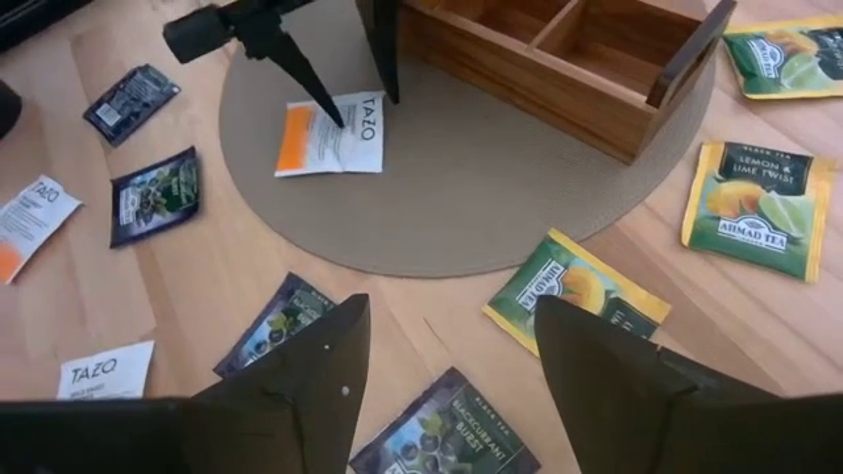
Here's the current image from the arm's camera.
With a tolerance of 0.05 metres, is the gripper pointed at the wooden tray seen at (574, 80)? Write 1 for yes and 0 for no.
0
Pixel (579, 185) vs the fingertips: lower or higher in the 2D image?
Higher.
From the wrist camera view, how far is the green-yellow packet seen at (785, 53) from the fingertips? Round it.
31 centimetres.
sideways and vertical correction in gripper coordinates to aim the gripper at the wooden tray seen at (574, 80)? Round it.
8 centimetres to the right, 6 centimetres up.
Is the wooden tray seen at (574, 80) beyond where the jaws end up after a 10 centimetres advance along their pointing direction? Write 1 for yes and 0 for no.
1
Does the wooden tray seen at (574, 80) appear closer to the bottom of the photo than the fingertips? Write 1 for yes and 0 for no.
0.
